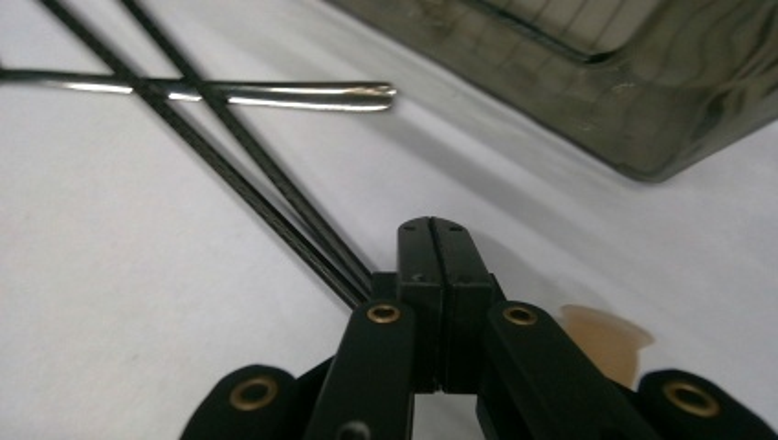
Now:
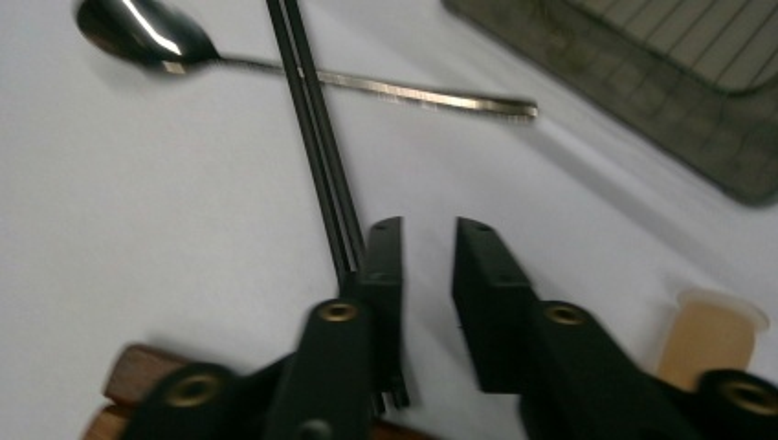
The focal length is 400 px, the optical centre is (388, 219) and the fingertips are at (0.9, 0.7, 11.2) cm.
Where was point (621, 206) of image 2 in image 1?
[500, 200]
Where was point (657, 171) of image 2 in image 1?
[543, 150]
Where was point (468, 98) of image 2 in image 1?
[318, 87]
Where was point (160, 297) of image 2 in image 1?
out of view
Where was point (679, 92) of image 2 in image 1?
[551, 58]
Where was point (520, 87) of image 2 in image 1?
[376, 65]
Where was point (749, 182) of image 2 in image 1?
[641, 155]
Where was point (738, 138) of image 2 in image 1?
[618, 109]
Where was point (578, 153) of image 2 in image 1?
[448, 139]
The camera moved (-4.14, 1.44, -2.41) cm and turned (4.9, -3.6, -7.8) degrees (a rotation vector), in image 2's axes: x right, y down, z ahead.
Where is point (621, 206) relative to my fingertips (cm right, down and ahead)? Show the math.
Same point in image 1: (500, 200)
Lens distortion: small
Corrected for the turn = (500, 200) rotated by (-4.9, 3.6, 7.8) degrees = (527, 252)
Shift in x = 527 − 621 = -94 px
Pixels from centre = 527 − 388 = 139 px
Depth = (focal length × move right − pixels from centre × move ahead) ÷ shift = (400 × (-4.14) − 139 × (-2.41)) ÷ (-94) = (-1656 − (-334.99)) ÷ (-94) = -1321.01 ÷ (-94) = 14.1 cm
Right of the camera = (x − centre x) × depth ÷ focal length = (621 − 388) × 14.1 ÷ 400 = 8.2 cm
Down from the camera = (y − centre y) × depth ÷ focal length = (206 − 219) × 14.1 ÷ 400 = -0.5 cm
Offset = (right, down, depth) − fingertips = (8.2, -0.5, 14.1) − (0.9, 0.7, 11.2) = (7.3, -1.2, 2.9) cm
Would closing now pinch that exact spot? no
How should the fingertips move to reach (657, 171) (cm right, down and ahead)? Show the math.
Same point in image 1: (543, 150)
Lens distortion: small
Corrected for the turn = (543, 150) rotated by (-4.9, 3.6, 7.8) degrees = (577, 207)
Shift in x = 577 − 657 = -80 px
Pixels from centre = 577 − 388 = 189 px
Depth = (focal length × move right − pixels from centre × move ahead) ÷ shift = (400 × (-4.14) − 189 × (-2.41)) ÷ (-80) = (-1656 − (-455.49)) ÷ (-80) = -1200.51 ÷ (-80) = 15.0 cm
Right of the camera = (x − centre x) × depth ÷ focal length = (657 − 388) × 15.0 ÷ 400 = 10.1 cm
Down from the camera = (y − centre y) × depth ÷ focal length = (171 − 219) × 15.0 ÷ 400 = -1.8 cm
Offset = (right, down, depth) − fingertips = (10.1, -1.8, 15.0) − (0.9, 0.7, 11.2) = (9.2, -2.5, 3.8) cm
Would closing now pinch that exact spot? no
